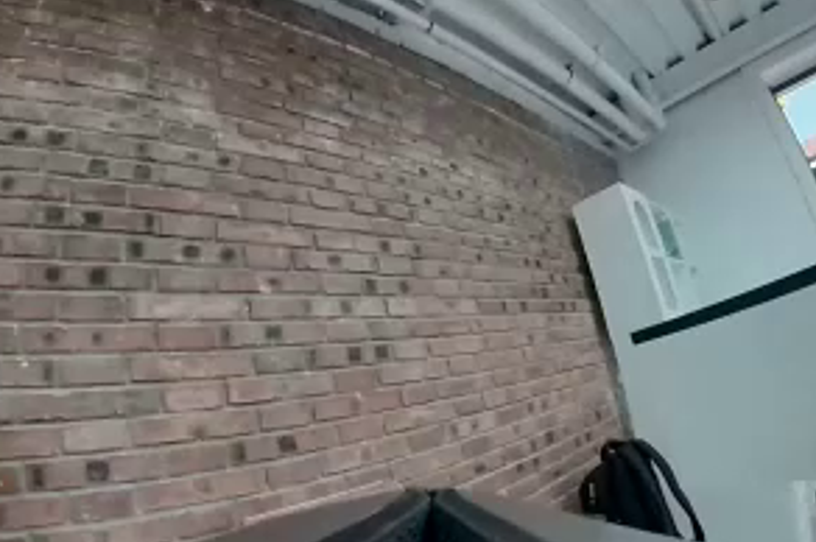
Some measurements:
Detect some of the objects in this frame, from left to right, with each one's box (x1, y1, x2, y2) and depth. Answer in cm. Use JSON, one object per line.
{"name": "white cabinet", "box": [573, 184, 701, 349], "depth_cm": 166.3}
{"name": "black backpack", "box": [578, 439, 704, 542], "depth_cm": 114.3}

